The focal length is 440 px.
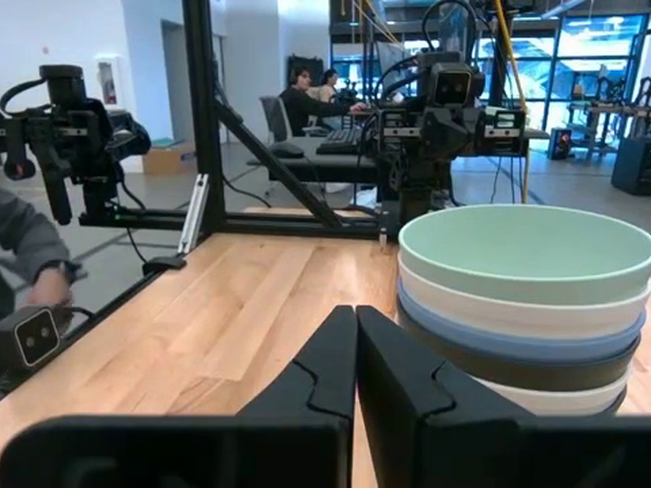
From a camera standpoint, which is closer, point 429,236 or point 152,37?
point 429,236

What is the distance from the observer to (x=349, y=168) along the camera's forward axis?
1191mm

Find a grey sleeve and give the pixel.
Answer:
(7, 217)

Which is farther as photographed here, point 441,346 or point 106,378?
point 106,378

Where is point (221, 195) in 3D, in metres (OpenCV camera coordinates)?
(-0.188, -0.087, 0.796)

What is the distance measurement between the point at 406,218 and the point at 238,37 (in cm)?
536.7

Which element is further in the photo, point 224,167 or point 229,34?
point 229,34

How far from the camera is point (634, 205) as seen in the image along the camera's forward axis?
3943 mm

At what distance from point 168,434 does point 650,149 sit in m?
5.32

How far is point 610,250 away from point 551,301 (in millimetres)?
91

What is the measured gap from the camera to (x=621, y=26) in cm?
477.2

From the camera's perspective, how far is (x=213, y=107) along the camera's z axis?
73.6 cm

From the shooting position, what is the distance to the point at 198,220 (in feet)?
2.45

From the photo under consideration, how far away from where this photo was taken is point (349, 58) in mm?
5212

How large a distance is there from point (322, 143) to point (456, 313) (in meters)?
1.11

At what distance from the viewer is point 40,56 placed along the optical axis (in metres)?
4.93

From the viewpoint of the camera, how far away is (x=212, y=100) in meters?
0.73

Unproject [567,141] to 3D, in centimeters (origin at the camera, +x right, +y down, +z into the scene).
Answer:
(284.0, -120.0, 519.2)
